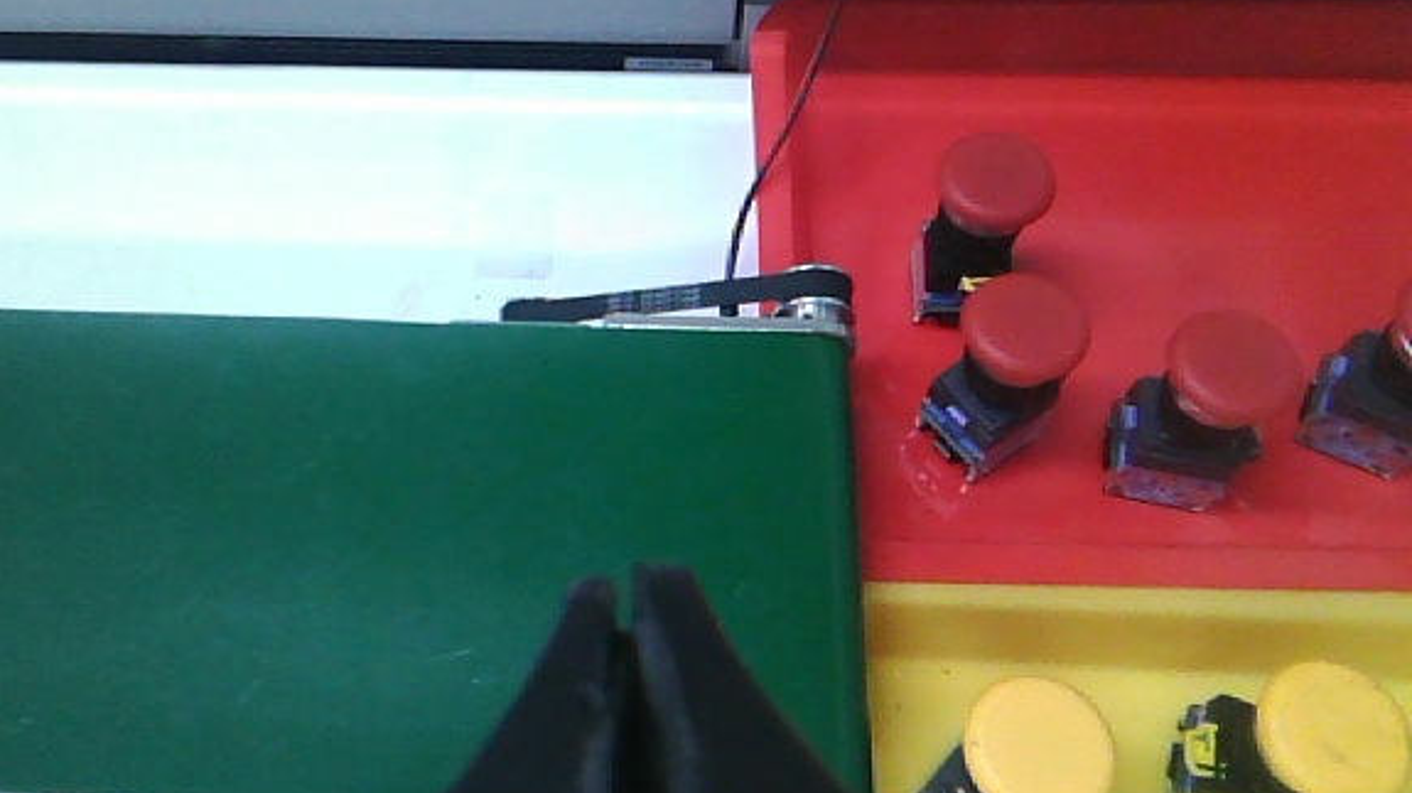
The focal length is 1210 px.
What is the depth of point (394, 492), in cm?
35.6
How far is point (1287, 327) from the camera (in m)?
0.451
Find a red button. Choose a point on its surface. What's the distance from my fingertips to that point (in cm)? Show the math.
Where the fingertips would meet: pixel (649, 671), depth ≈ 11.7 cm
Red button: pixel (1027, 330), depth ≈ 36.6 cm
Ahead = object depth − fingertip depth = 36.6 − 11.7 = 24.9 cm
Right of the fingertips ≈ 12.1 cm
Down from the fingertips ≈ -3.5 cm
Straight-line distance = √(ahead² + right² + down²) = √(24.9² + 12.1² + (-3.5)²) = 27.9 cm
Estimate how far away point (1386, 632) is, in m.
0.370
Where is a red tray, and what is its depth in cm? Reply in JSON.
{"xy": [1224, 136], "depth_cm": 49.8}
